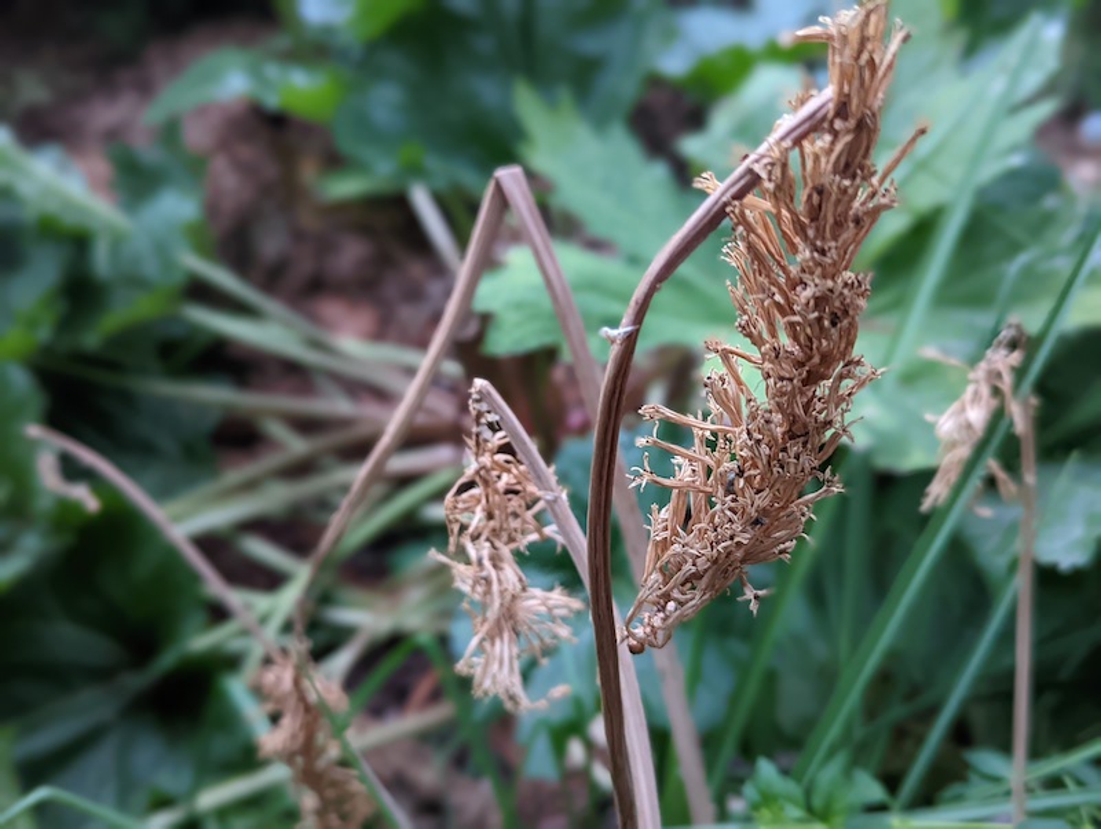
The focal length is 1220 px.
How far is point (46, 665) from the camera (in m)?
0.422
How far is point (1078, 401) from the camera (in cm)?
34.8
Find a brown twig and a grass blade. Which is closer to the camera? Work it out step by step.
Brown twig: at (615, 412), depth ~ 18.5 cm
Grass blade: at (954, 219), depth ~ 32.7 cm
Depths: 18.5 < 32.7
Closer: brown twig
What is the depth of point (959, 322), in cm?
37.5
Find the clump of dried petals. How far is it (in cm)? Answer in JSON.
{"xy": [493, 565], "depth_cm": 21.6}
